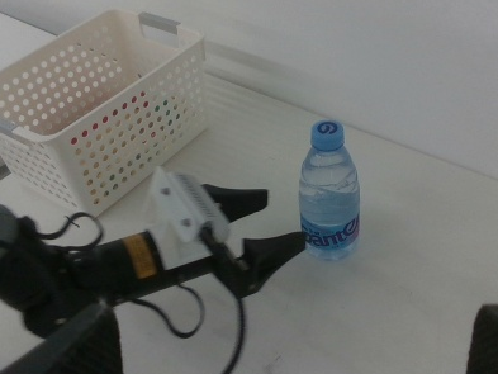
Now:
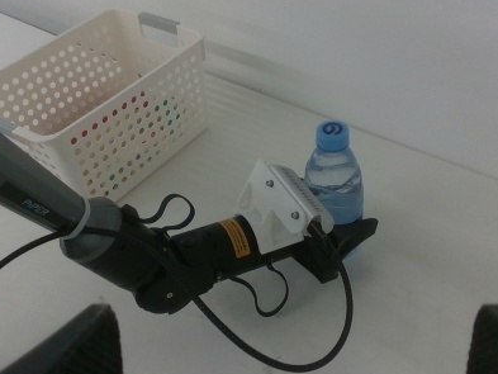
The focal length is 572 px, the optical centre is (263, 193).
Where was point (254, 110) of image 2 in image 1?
[254, 111]
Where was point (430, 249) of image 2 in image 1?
[430, 249]
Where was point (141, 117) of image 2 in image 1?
[141, 117]
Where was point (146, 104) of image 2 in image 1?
[146, 104]
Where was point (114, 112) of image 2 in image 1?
[114, 112]
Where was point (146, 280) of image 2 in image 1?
moved
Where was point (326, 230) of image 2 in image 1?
moved
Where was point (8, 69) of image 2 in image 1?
[8, 69]
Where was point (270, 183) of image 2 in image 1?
moved
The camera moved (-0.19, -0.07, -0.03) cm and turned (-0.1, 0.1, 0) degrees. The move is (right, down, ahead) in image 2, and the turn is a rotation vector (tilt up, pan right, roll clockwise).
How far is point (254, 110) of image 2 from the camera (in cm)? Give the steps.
Same point in image 1: (254, 111)
Lens distortion: small
Without the rotation = (254, 111) rotated by (0.1, -0.1, 0) degrees = (253, 110)
Disparity in x = 253 − 254 = -1 px, too small to triangulate
Estimated depth ≈ 84.5 cm
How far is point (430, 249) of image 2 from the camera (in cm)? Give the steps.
Same point in image 1: (430, 249)
Lens distortion: small
Without the rotation = (430, 249) rotated by (0.1, -0.1, 0) degrees = (429, 248)
Disparity in x = 429 − 430 = -1 px, too small to triangulate
Estimated depth ≈ 63.9 cm
